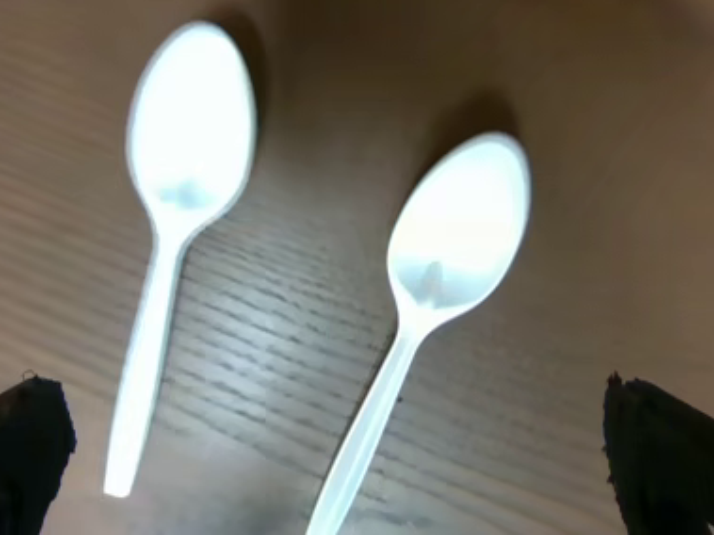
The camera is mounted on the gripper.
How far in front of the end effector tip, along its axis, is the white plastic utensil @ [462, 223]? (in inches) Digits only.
3.5
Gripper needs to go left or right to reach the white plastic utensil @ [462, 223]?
right
